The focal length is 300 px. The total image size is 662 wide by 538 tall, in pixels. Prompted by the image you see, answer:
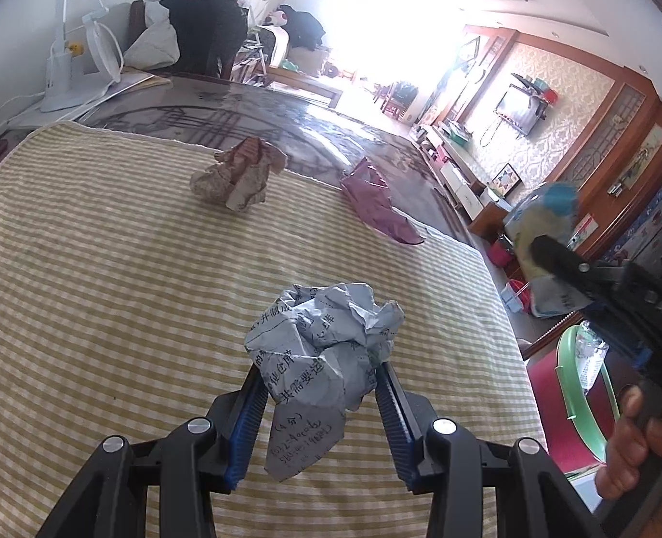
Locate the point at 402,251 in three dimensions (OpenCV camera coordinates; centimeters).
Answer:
(8.5, -2.1, 34.7)

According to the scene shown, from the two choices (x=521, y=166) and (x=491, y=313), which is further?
(x=521, y=166)

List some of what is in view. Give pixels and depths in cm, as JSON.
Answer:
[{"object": "pink wrapper", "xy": [377, 205], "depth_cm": 34.0}, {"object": "brownish paper wad", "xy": [240, 176], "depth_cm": 26.4}]

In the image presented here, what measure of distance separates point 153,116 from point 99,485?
491 millimetres

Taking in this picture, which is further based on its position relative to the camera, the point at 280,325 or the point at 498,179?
the point at 498,179

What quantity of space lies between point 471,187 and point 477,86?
1875 mm

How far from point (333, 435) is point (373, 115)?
437.2cm

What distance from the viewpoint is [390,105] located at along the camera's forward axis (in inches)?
170.94

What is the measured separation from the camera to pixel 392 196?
448 millimetres

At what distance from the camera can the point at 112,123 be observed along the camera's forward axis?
0.314m

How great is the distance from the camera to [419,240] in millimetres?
327

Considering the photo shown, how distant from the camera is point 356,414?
7.46 inches

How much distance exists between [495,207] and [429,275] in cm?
243.6

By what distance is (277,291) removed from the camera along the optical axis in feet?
0.769

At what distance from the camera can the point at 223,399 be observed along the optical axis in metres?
0.085

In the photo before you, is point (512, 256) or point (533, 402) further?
point (512, 256)

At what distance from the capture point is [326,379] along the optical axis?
92 mm

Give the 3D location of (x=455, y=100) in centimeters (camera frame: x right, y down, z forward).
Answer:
(179.6, -246.5, 351.9)
